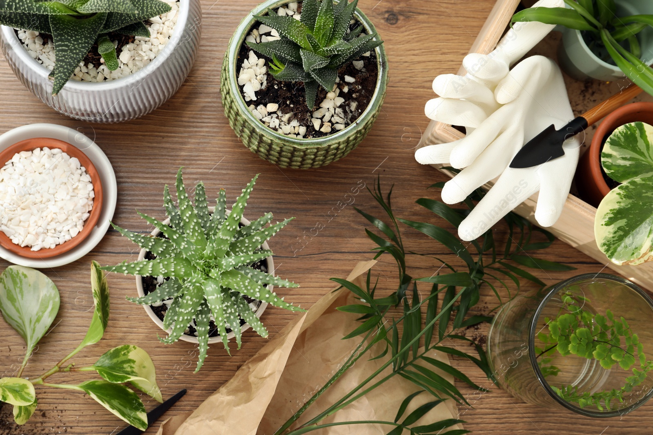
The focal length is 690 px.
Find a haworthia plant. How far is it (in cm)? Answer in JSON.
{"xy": [206, 265], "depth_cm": 50.6}
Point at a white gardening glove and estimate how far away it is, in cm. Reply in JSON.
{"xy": [502, 143], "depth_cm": 54.1}
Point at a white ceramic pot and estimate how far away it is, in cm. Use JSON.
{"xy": [194, 338], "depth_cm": 59.0}
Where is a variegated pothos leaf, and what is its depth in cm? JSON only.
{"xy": [129, 369], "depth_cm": 58.6}
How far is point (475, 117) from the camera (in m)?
0.54
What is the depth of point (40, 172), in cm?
61.5
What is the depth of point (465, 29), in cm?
66.2
